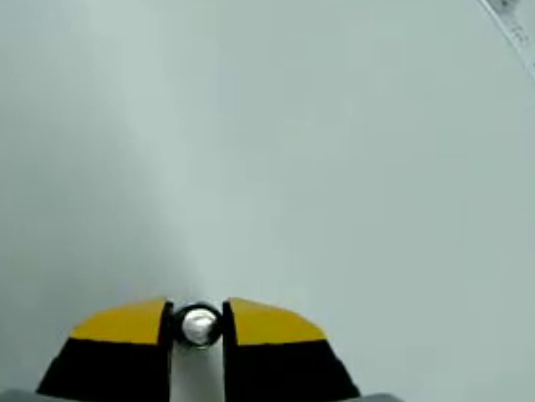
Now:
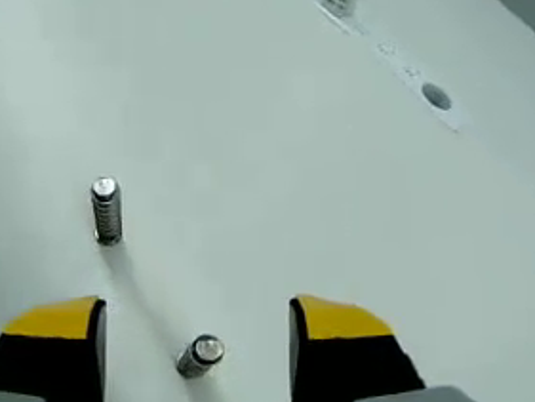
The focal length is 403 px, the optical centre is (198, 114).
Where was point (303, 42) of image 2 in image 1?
[463, 44]
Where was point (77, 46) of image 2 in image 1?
[173, 1]
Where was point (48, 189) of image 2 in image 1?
[109, 241]
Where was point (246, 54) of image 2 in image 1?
[400, 50]
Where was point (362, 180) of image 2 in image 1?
[505, 263]
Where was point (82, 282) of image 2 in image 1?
hidden
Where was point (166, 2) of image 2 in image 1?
out of view
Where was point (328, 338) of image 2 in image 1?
on the gripper
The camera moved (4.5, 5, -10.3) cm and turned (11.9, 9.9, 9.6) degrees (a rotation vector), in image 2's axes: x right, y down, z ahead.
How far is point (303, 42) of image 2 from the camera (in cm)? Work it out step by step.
Same point in image 1: (463, 44)
Lens distortion: too large to triangulate
Depth ≈ 41.7 cm
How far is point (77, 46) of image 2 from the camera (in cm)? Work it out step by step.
Same point in image 1: (173, 1)
Lens distortion: too large to triangulate
Depth ≈ 35.6 cm
